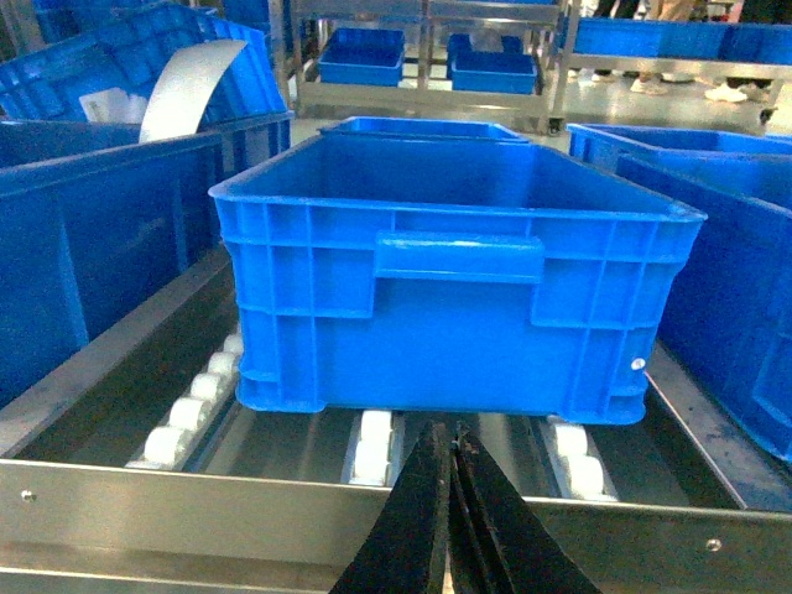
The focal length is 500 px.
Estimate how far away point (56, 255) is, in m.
0.385
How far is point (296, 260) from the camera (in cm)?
32.3
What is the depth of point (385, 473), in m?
0.335
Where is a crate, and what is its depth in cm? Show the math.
Pixel: (459, 297)
Opposite edges: (232, 263), (673, 281)
Span in pixels = √((673 − 232)² + (281 − 263)²) = 441 px
Real span ≈ 29.2 cm
Distance = focal length × real span ÷ span in pixels = 500 × 29.2 ÷ 441 = 33.1 cm
